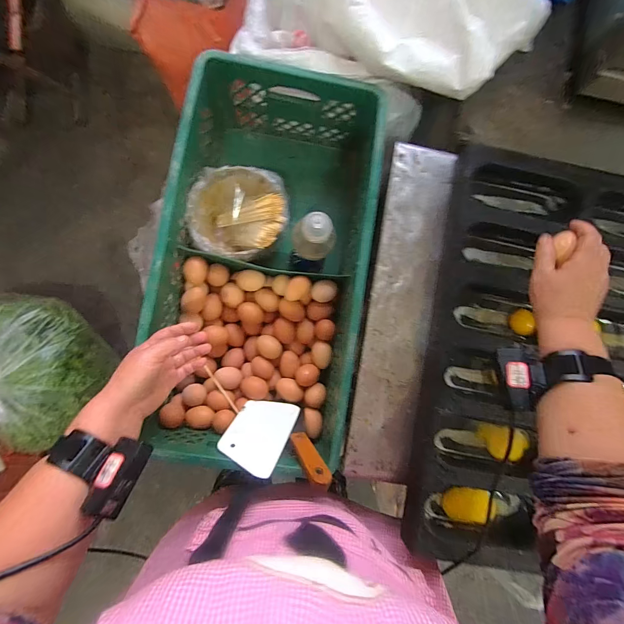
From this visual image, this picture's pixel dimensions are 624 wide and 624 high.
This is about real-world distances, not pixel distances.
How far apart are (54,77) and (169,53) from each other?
0.867 m

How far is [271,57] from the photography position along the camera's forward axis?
1.830 feet

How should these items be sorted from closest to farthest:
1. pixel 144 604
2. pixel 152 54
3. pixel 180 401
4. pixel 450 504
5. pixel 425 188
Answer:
pixel 144 604
pixel 450 504
pixel 425 188
pixel 180 401
pixel 152 54

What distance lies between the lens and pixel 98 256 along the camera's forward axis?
1255mm

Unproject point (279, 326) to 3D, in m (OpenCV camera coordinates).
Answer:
(-0.063, 0.028, 0.610)

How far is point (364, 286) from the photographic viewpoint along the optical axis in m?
0.507

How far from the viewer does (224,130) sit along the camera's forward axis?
0.665 meters

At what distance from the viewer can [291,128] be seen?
66.7cm

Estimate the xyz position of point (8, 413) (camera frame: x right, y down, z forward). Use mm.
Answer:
(-817, 273, 850)

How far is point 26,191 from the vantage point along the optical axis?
123.7cm

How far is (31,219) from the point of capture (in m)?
1.243

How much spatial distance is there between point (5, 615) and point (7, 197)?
60.14 inches

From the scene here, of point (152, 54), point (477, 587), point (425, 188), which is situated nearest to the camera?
point (425, 188)

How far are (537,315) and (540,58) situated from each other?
0.590 meters

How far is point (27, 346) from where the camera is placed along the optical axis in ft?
2.896

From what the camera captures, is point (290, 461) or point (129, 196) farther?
point (129, 196)

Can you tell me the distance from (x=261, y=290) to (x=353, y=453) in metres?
0.329

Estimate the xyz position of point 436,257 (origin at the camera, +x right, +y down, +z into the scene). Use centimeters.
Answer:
(19.9, -8.7, 50.5)

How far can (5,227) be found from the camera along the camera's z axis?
48.02 inches

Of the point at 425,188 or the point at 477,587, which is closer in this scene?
the point at 425,188

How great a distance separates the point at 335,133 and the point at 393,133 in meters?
0.127

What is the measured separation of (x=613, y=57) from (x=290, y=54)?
527 millimetres
